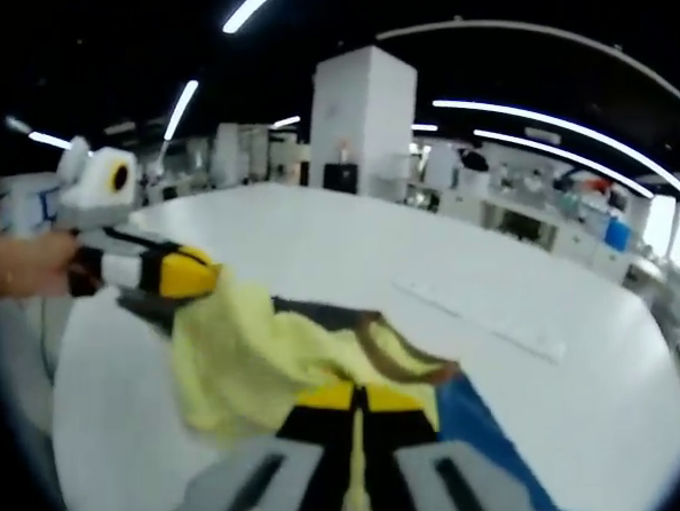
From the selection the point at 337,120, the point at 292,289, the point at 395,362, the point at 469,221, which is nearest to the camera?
the point at 395,362

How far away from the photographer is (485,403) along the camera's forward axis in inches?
6.71

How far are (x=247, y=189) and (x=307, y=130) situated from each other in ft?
6.785

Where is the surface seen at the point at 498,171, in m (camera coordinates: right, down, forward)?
(3.852, -2.163, 4.735)

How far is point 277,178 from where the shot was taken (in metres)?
5.919

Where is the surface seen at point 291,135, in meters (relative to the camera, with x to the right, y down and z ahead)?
(-1.258, -3.043, 5.480)

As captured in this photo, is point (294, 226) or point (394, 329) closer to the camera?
point (394, 329)

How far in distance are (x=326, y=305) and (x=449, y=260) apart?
31.8 cm

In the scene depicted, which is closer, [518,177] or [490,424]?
[490,424]

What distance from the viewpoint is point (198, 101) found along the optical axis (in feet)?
12.080

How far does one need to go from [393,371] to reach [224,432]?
168 mm

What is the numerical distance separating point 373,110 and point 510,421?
2926 mm

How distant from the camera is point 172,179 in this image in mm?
4311

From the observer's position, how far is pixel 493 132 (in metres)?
4.690

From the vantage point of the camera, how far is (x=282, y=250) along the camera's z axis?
0.515m

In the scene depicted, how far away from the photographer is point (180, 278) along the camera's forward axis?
0.134 metres

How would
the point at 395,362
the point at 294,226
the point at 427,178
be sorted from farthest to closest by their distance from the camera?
1. the point at 427,178
2. the point at 294,226
3. the point at 395,362

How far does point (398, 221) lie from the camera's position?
77.6 cm

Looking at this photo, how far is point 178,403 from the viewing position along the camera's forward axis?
6.27 inches

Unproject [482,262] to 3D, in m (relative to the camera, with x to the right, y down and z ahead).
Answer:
(0.335, 0.013, 0.496)

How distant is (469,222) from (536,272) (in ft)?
5.639

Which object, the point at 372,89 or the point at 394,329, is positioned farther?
the point at 372,89

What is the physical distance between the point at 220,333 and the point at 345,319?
0.163 m
